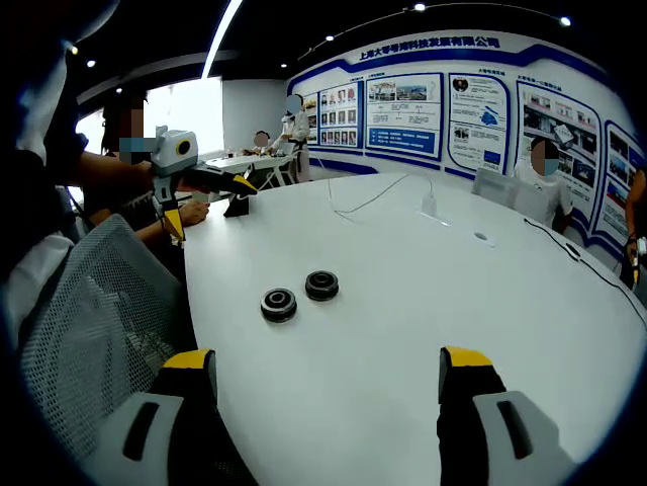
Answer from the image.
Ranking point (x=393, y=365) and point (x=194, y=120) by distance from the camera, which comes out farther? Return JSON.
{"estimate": "point (x=194, y=120)"}
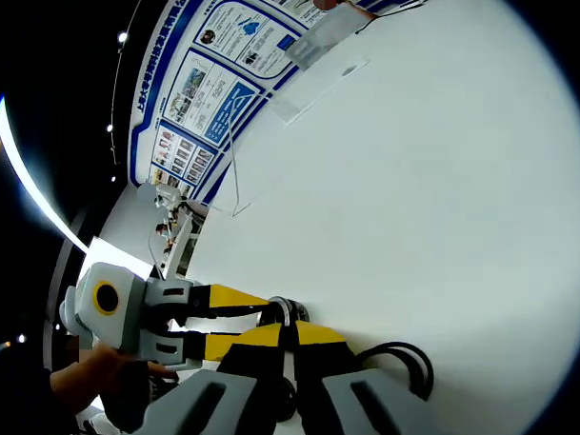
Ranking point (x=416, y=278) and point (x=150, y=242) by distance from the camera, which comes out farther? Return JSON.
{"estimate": "point (x=150, y=242)"}
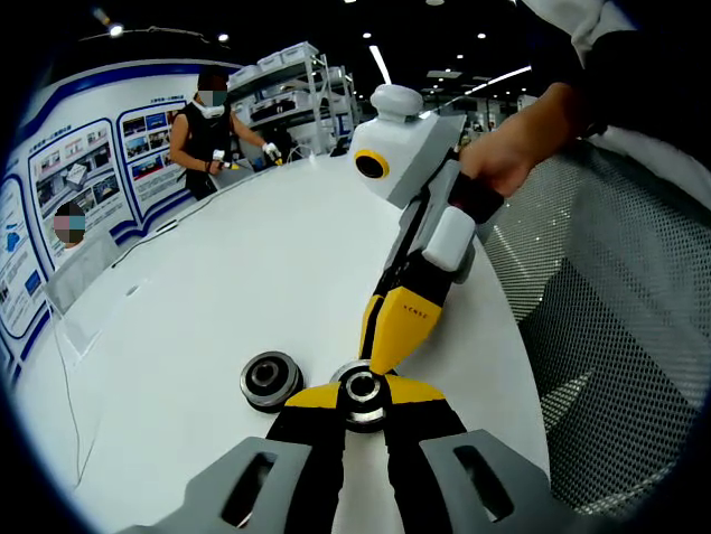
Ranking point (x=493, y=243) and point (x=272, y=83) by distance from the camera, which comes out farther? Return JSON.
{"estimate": "point (x=272, y=83)"}
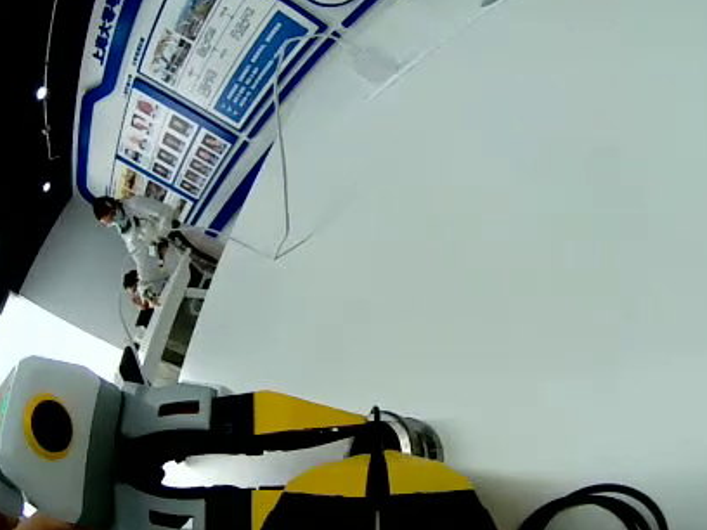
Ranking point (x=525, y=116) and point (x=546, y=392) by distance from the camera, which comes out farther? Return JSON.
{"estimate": "point (x=525, y=116)"}
